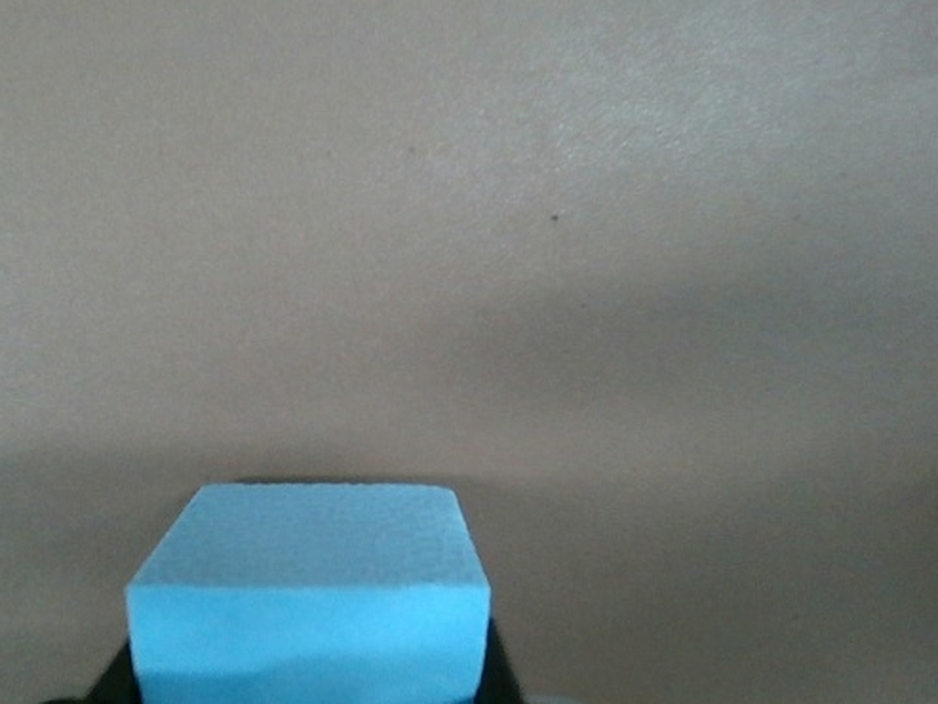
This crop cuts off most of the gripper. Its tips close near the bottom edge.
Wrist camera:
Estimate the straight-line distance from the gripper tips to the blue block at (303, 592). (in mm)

55 mm

